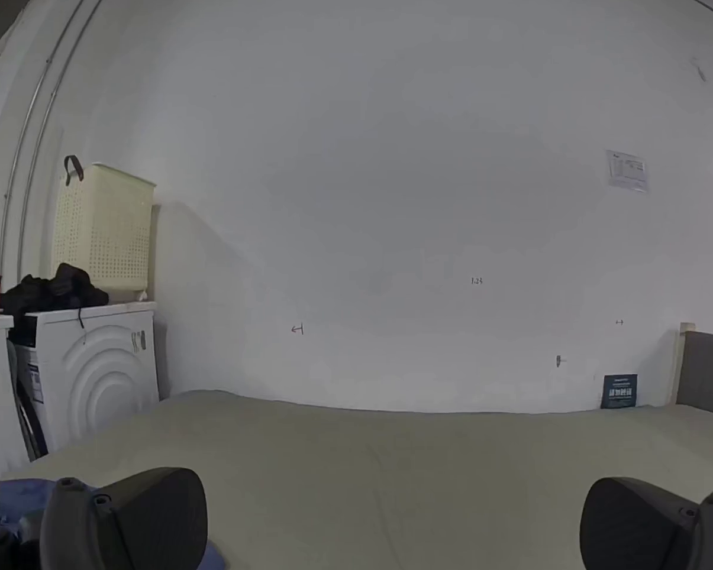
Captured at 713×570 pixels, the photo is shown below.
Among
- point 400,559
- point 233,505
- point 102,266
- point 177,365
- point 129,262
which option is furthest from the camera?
point 177,365

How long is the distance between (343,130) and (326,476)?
3.841 ft

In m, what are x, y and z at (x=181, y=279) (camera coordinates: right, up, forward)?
(-0.751, 0.038, 1.329)

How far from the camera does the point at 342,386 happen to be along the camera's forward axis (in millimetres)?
1193

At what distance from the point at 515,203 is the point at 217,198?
3.832ft

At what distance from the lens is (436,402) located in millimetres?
1132

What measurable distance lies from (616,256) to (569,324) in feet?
1.141

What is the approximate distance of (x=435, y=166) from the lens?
3.838 feet

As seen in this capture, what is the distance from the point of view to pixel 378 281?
3.896 ft

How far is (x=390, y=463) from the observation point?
0.702m

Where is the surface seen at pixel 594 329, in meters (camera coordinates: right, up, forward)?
(0.898, -0.150, 1.049)

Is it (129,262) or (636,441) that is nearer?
(636,441)

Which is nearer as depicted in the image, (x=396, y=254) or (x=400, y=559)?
(x=400, y=559)

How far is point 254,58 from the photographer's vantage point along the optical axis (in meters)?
1.319

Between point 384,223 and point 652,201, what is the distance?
1.148 metres

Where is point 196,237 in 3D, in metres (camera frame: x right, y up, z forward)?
(-0.674, 0.207, 1.321)

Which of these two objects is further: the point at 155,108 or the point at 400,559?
the point at 155,108

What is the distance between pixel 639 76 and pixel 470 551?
6.468ft

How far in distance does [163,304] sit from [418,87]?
1390 mm

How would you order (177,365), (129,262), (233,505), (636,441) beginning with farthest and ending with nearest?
(177,365)
(129,262)
(636,441)
(233,505)

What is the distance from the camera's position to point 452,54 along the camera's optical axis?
1.172 meters

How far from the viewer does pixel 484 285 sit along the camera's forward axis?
1127mm

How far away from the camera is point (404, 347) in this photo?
1162mm
